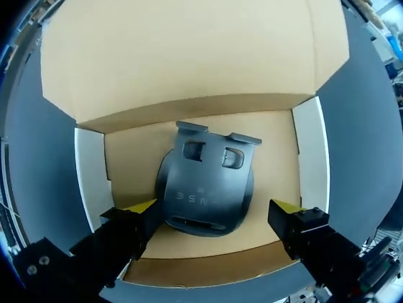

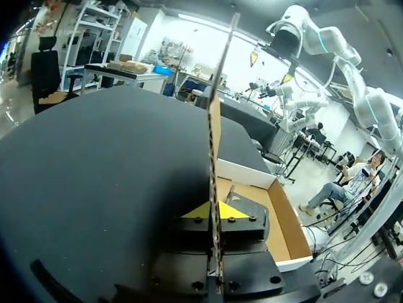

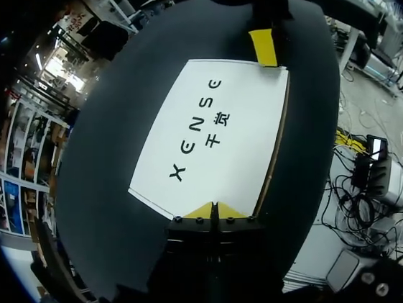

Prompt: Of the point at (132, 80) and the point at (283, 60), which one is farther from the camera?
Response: the point at (132, 80)

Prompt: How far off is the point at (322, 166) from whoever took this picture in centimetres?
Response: ~13.4 cm

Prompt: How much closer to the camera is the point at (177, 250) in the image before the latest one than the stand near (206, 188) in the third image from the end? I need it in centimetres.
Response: 4.3 cm

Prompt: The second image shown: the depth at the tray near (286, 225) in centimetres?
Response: ~21.4 cm

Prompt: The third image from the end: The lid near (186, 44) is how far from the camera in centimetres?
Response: ~7.2 cm

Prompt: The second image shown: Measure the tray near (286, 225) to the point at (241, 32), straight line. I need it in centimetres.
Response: ~461.6 cm

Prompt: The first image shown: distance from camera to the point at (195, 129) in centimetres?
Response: ~10.5 cm

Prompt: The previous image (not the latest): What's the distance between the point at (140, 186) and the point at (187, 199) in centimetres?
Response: ~7.7 cm

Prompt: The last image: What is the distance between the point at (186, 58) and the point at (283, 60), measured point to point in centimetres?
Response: ~18.9 cm

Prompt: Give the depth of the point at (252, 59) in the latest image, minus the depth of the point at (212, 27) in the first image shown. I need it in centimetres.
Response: 14.4 cm

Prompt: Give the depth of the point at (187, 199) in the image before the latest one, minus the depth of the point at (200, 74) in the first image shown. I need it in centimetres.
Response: 14.8 cm

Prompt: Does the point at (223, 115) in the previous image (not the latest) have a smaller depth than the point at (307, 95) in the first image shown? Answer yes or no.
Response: no

